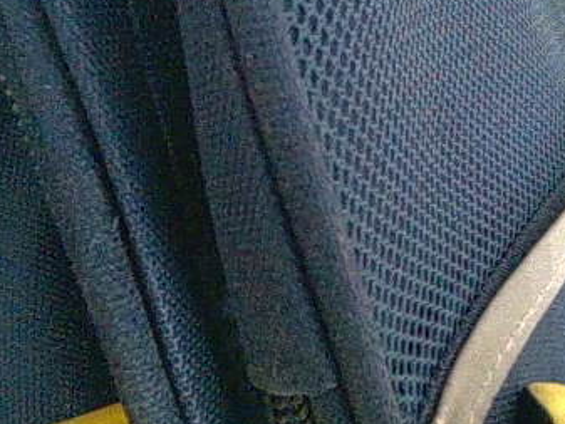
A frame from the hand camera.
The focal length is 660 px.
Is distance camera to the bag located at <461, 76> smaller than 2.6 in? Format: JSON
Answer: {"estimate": false}
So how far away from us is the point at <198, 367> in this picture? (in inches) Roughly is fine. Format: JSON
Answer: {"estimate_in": 3}
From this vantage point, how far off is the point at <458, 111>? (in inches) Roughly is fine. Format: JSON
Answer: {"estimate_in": 3}
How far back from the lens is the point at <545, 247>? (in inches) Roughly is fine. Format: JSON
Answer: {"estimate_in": 4}
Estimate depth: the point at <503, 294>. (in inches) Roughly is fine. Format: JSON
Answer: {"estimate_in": 4}
